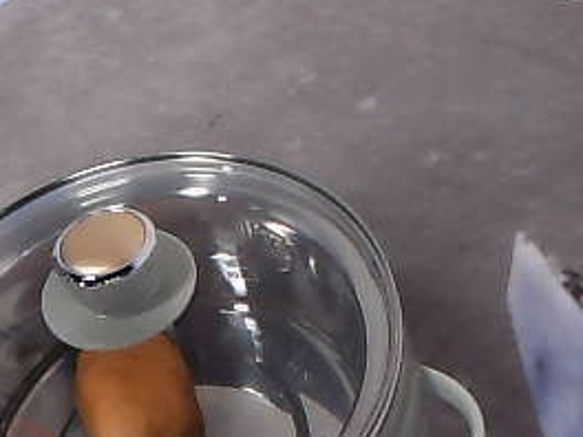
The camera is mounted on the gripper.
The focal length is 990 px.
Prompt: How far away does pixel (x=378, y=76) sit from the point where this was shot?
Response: roughly 79.2 cm

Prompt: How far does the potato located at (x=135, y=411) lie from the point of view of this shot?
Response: roughly 46.5 cm

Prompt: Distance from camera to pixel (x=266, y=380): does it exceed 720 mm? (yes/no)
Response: no

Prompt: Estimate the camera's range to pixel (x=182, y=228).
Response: roughly 53.4 cm

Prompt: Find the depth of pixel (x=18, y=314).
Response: roughly 51.9 cm

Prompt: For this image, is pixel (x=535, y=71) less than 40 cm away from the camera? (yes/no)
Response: no

